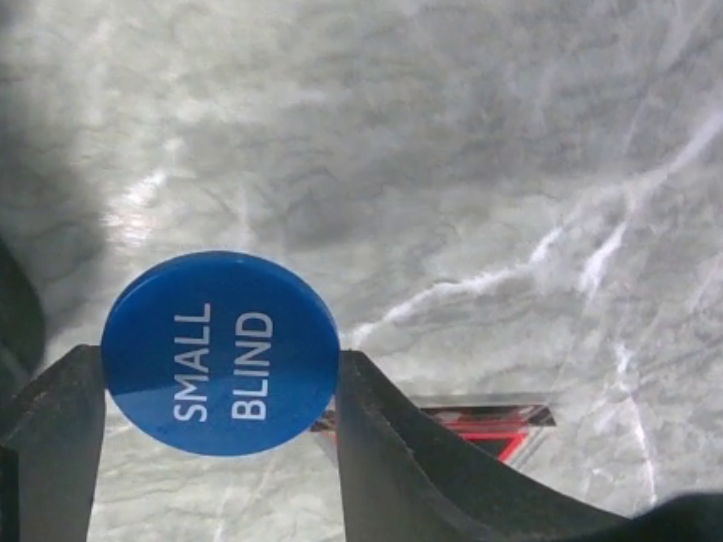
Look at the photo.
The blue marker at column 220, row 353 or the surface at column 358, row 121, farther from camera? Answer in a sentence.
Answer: As for the blue marker at column 220, row 353 and the surface at column 358, row 121, the farther away is the surface at column 358, row 121.
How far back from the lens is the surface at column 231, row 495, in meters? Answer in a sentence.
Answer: Measured from the camera, the surface at column 231, row 495 is 0.237 m away.
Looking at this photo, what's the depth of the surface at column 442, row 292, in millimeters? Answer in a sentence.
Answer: Measured from the camera, the surface at column 442, row 292 is 208 mm away.
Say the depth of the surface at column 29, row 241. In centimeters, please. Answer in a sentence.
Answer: From where the picture was taken, the surface at column 29, row 241 is about 18.9 cm away.
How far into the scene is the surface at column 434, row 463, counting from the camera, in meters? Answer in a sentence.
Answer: From where the picture was taken, the surface at column 434, row 463 is about 0.088 m away.
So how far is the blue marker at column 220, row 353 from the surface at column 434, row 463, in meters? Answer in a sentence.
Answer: The direct distance between the blue marker at column 220, row 353 and the surface at column 434, row 463 works out to 0.066 m.
